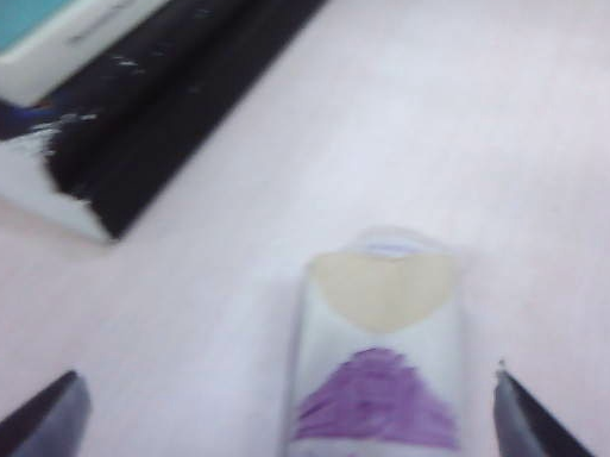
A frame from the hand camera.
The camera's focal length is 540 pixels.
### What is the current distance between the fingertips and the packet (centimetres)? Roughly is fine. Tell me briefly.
The gap is 8 cm.

